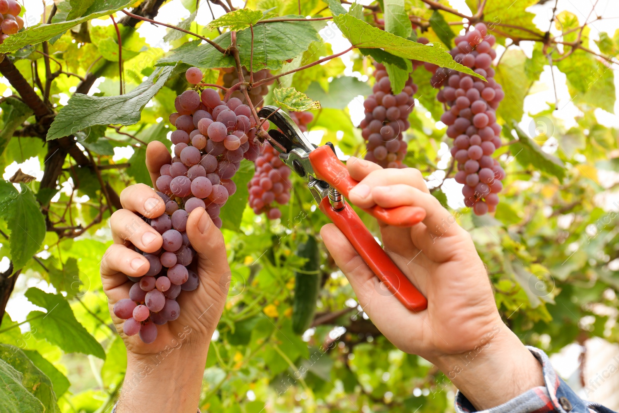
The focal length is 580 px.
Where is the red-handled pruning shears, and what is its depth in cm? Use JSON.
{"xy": [336, 206], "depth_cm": 45.4}
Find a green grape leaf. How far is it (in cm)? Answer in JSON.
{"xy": [264, 47], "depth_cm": 41.7}
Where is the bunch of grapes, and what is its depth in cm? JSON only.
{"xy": [183, 193], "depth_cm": 38.4}
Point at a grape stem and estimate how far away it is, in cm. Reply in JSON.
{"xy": [179, 29], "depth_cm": 39.7}
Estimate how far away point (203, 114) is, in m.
0.388
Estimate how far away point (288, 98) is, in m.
0.397
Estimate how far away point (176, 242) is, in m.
0.377
